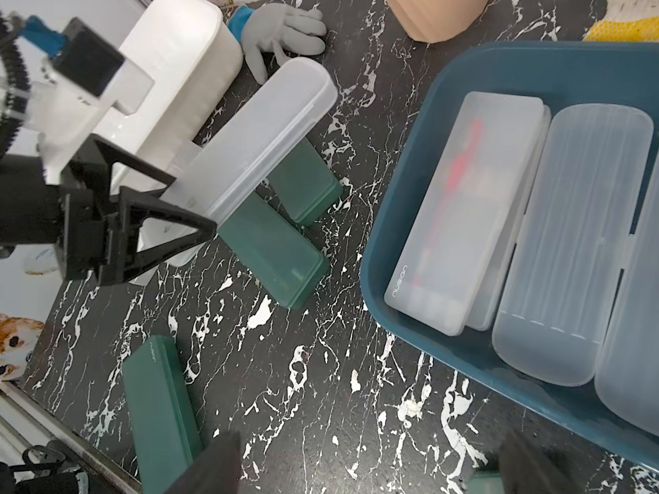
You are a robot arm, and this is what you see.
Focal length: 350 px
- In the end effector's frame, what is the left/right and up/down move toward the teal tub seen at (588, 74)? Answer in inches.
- Move the gripper 6.9 in right and 3.1 in up.
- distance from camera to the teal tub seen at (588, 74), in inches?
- Estimated at 11.2 in.
